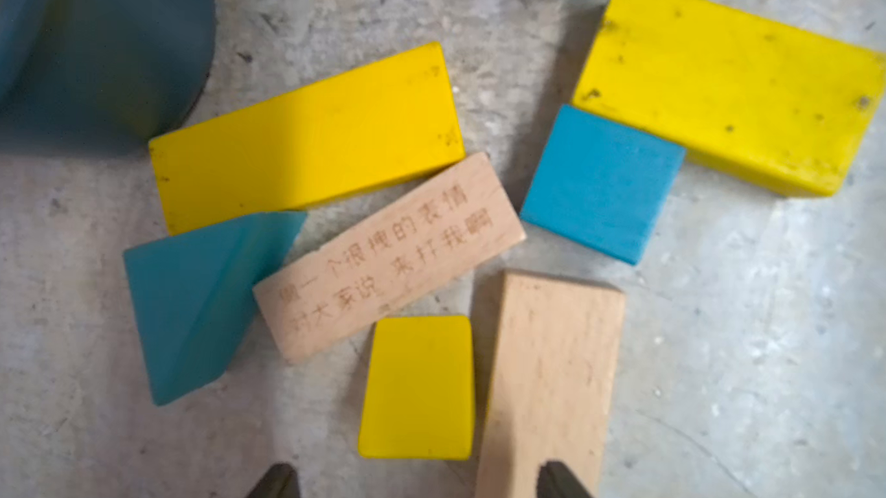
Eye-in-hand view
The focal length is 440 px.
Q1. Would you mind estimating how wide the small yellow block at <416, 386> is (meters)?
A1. 0.029 m.

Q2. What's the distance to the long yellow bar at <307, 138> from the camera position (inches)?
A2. 4.7 in.

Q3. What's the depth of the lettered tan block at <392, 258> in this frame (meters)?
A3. 0.116 m.

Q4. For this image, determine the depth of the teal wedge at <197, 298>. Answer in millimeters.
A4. 110 mm.

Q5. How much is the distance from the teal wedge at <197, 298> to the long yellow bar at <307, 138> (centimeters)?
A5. 4.8 cm.

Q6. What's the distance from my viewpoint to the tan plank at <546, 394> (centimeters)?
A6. 11.0 cm.

